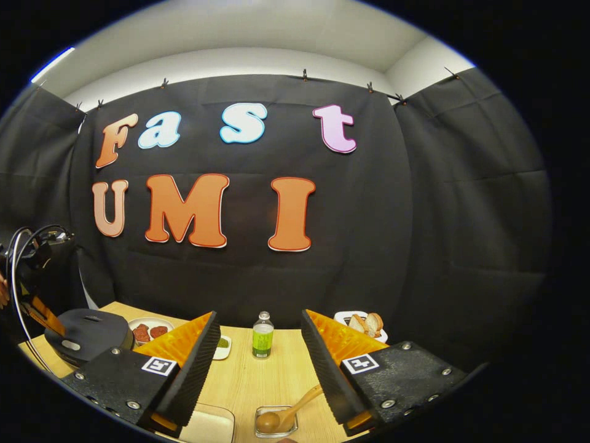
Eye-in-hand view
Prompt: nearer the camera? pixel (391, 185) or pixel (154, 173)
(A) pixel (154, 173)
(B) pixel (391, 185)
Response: (A) pixel (154, 173)

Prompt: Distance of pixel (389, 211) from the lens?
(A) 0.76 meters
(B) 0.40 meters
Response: (A) 0.76 meters

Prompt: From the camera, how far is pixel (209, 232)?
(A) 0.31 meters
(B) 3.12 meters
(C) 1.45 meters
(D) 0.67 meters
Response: (D) 0.67 meters

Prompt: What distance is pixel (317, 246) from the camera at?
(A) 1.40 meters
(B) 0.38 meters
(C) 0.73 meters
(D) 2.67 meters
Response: (C) 0.73 meters

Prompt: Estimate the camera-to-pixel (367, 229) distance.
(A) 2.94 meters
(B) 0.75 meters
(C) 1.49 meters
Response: (B) 0.75 meters

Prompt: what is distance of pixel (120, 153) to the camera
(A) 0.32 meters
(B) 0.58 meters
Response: (B) 0.58 meters

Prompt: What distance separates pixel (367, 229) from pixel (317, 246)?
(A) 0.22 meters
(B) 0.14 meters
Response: (A) 0.22 meters

